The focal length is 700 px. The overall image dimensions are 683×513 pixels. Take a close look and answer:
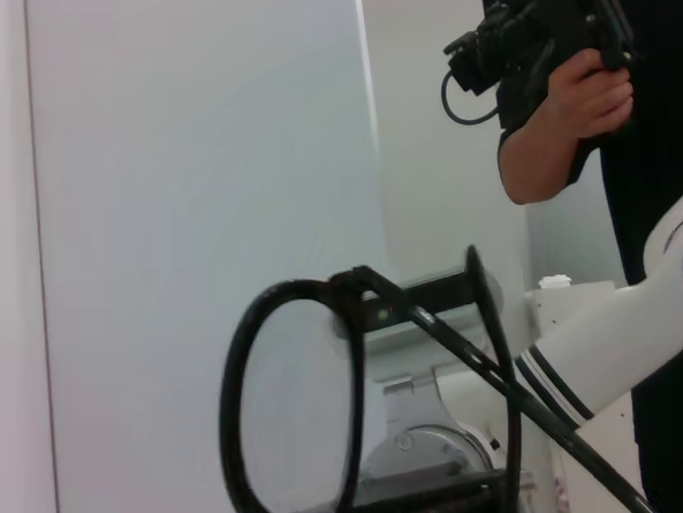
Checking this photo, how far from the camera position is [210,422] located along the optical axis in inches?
30.29

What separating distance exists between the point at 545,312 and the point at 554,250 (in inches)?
29.74

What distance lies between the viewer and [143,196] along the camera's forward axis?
81.5cm

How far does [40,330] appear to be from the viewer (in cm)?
79.9

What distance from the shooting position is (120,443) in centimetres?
78.1

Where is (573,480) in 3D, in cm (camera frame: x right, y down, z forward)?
(60.1, 58.1, 185.6)

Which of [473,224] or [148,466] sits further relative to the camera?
[473,224]

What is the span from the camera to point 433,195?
1896 millimetres

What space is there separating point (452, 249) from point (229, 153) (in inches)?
46.20

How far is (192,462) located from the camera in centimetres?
76.7

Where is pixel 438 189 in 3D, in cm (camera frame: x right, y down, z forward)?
(26.3, -18.2, 191.3)

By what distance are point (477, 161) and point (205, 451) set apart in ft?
4.817

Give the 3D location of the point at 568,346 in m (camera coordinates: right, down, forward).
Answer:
(0.137, 0.054, 0.429)

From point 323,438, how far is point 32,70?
557 millimetres

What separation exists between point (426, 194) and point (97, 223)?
46.76 inches

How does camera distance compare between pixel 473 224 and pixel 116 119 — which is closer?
pixel 116 119

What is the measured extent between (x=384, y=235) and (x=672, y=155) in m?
0.351

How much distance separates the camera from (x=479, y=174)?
2039mm

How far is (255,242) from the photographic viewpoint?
0.790m

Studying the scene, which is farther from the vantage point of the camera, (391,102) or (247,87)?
(391,102)

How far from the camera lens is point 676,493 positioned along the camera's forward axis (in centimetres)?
91.8
